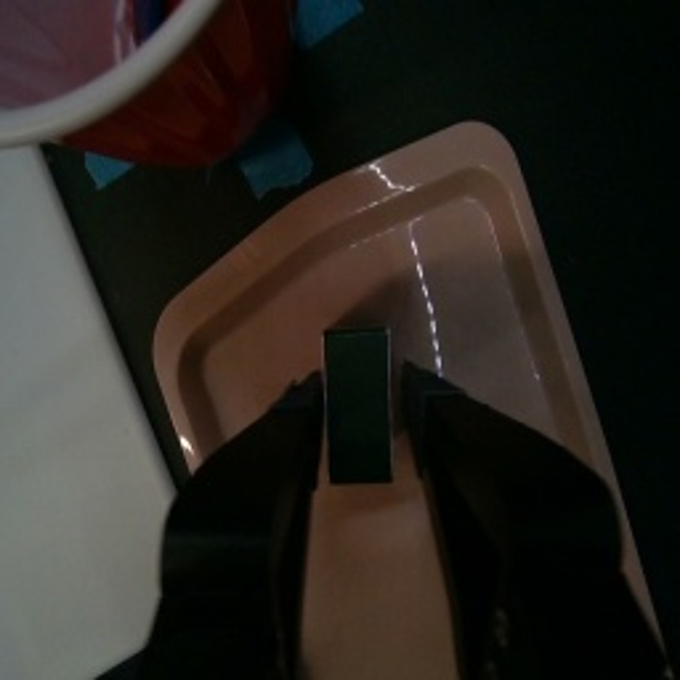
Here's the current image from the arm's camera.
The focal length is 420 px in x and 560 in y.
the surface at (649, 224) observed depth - 16.1 centimeters
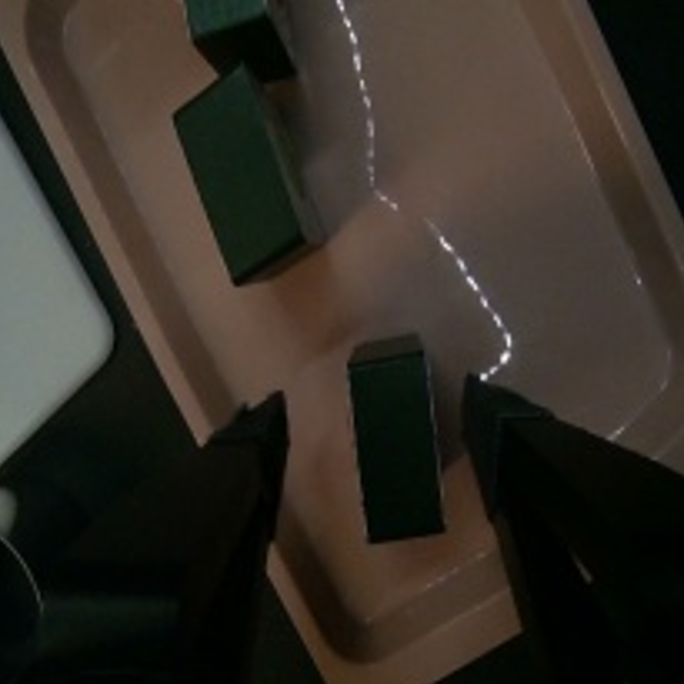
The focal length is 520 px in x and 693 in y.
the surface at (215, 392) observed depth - 16.9 centimeters
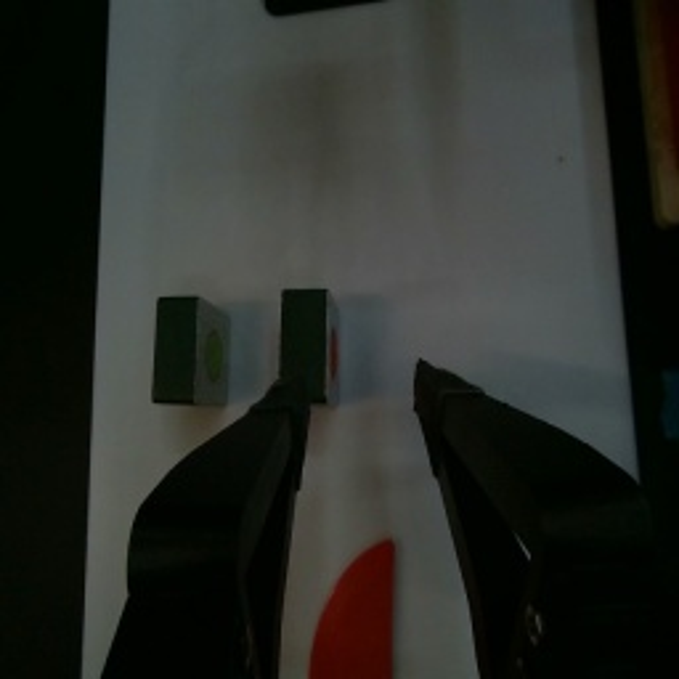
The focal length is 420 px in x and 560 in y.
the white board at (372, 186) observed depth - 22.1 centimeters
